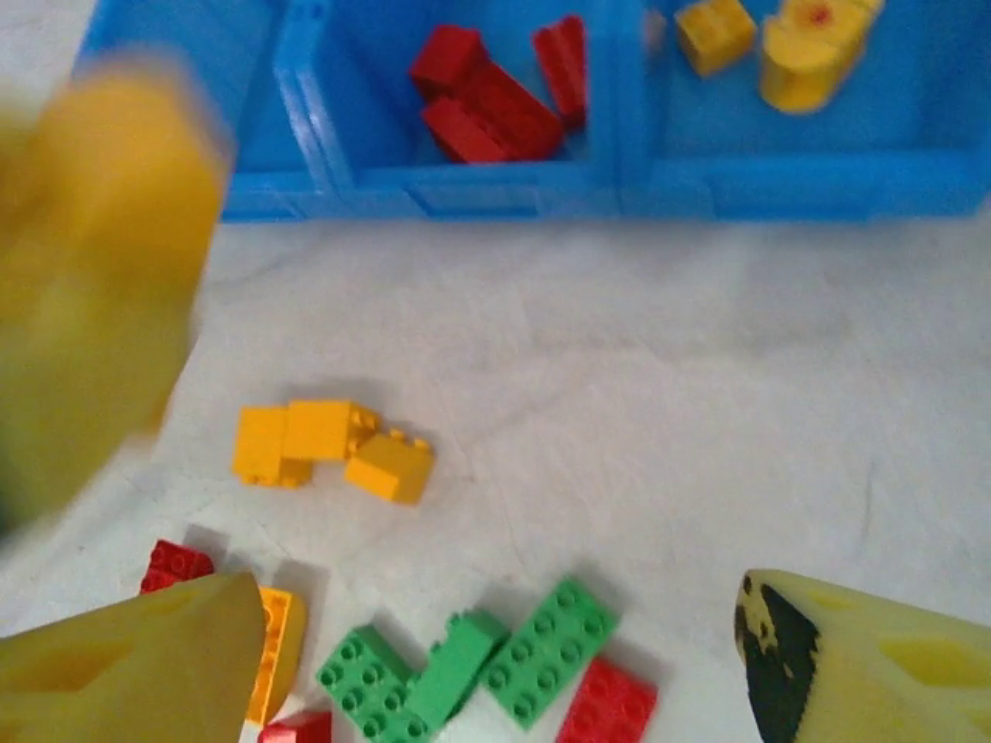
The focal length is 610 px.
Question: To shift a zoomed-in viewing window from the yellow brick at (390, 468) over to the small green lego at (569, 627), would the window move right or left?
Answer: right

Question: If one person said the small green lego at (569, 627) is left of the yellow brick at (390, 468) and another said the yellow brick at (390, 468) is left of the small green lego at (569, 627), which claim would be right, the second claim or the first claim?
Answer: the second claim

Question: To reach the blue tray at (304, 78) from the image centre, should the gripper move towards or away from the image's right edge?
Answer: away from

